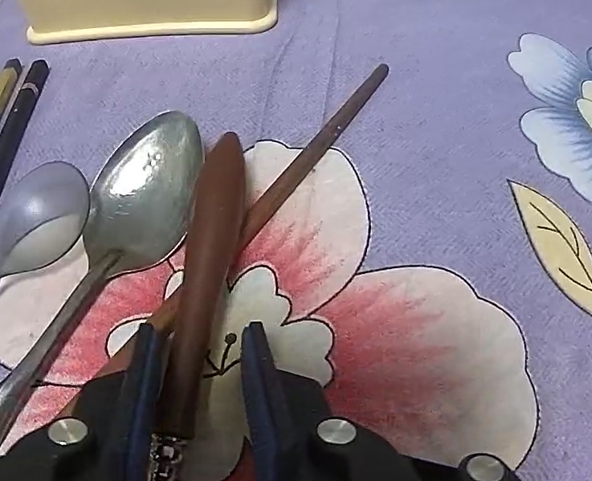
Input: Say which is nearer to the lens: the surface at column 281, row 47 or the surface at column 83, row 462.
Output: surface at column 83, row 462
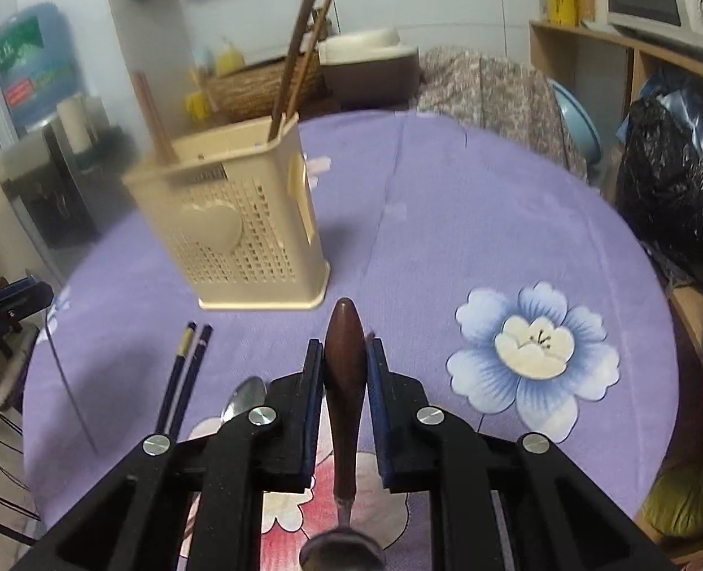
Input: Say which is nearer to the lens: the surface at column 584, row 158 or the surface at column 467, row 262.
Output: surface at column 467, row 262
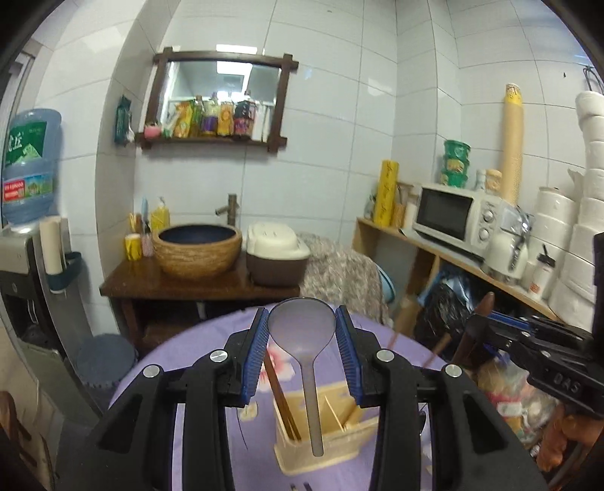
Input: Say which is nearer to the lens: the surface at column 241, row 318 or the surface at column 253, row 215.
Output: surface at column 241, row 318
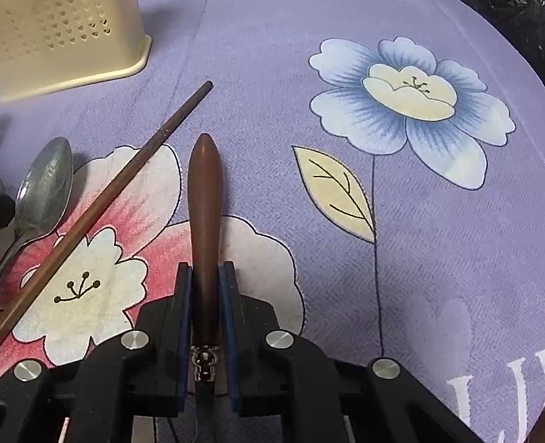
Input: Say which is nearer to the lens: the surface at column 178, row 46 or the surface at column 165, row 124.
Output: surface at column 165, row 124
